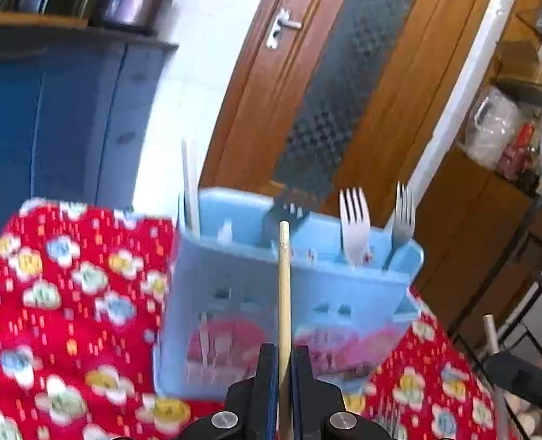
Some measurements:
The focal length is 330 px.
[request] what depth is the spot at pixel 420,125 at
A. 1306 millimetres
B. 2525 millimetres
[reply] A. 1306 millimetres
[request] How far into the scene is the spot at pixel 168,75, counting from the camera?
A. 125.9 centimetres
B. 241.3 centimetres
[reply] A. 125.9 centimetres
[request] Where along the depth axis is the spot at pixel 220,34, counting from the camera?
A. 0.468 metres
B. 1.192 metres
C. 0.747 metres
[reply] B. 1.192 metres
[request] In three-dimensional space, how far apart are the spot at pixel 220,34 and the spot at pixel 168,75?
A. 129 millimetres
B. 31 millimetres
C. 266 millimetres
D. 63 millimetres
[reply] C. 266 millimetres
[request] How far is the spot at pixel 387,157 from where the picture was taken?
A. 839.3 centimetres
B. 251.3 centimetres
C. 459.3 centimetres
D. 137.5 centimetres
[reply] D. 137.5 centimetres
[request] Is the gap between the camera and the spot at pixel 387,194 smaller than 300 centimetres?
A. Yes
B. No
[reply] A. Yes
